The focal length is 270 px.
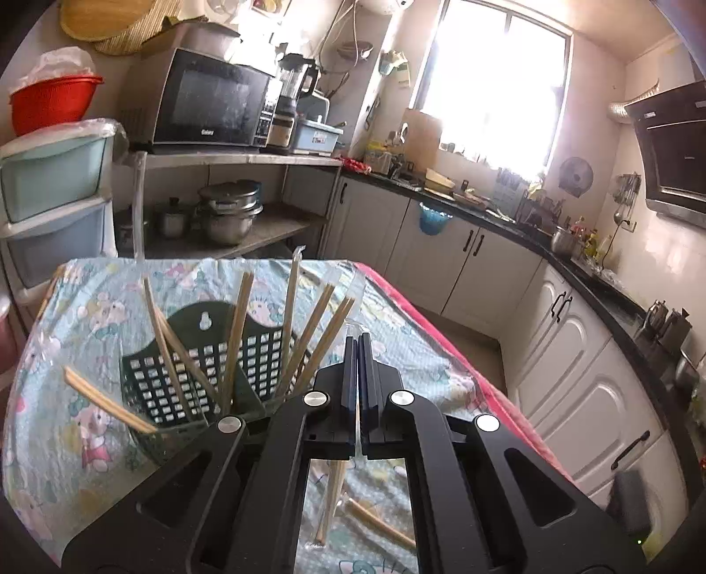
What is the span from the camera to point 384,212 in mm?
1489

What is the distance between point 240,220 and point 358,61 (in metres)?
1.396

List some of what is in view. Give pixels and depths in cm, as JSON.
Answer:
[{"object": "dark green slotted utensil basket", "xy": [185, 375], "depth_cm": 21.6}]

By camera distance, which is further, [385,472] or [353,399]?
[385,472]

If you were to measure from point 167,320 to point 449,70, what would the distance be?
7.755 ft

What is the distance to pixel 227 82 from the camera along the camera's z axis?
1.853ft

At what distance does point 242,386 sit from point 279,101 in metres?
1.023

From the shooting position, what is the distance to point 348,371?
94 mm

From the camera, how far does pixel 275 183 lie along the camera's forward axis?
5.121 feet

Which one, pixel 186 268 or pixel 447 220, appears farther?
pixel 447 220

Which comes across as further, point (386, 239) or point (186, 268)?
point (386, 239)

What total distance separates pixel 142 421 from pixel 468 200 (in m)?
1.725

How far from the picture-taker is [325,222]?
1.574 m

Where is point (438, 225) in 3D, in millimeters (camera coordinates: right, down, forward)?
(446, -290, 1336)

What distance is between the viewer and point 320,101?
4.136 ft

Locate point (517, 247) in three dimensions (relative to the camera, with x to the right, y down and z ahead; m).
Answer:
(0.904, -0.189, 1.282)

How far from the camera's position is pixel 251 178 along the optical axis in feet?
4.435

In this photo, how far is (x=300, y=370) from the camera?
25.6 centimetres
